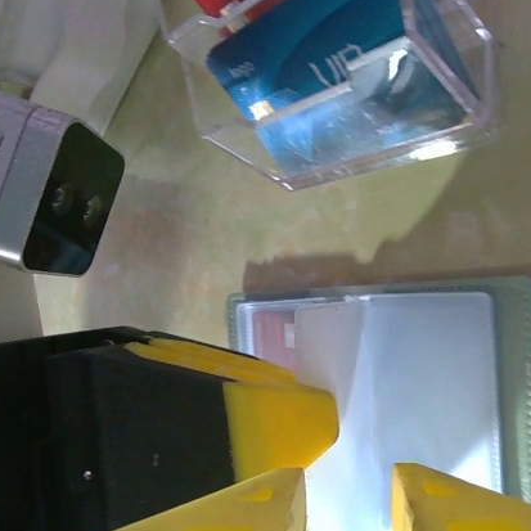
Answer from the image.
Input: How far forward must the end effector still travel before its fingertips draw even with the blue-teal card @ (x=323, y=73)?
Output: approx. 0.113m
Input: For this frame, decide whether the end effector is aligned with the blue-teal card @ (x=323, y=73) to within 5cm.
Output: no
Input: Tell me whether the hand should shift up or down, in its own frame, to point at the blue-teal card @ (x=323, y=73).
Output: up
